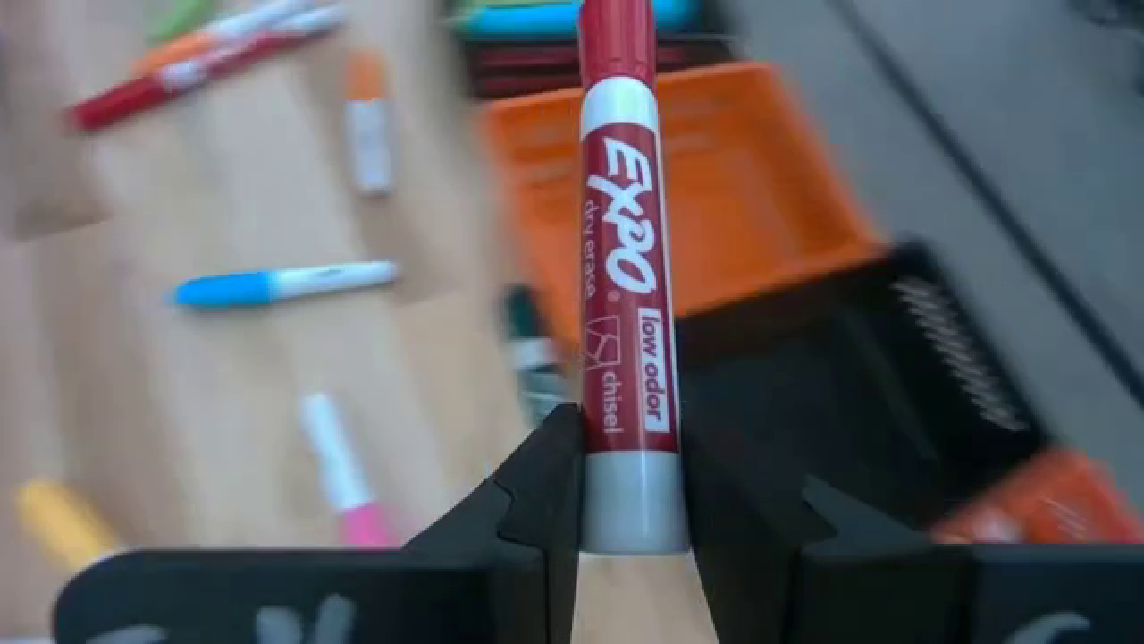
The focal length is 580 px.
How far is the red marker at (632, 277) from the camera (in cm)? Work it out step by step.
Real size ≈ 1.6 cm
Endpoints: (581, 277), (669, 277)
Size in the image = 669 - 581 = 88 px
Depth = focal length × real size / size in the image = 580 × 1.6 / 88 = 10.5 cm
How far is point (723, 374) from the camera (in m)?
0.28
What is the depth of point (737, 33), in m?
0.30
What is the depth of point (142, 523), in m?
0.21
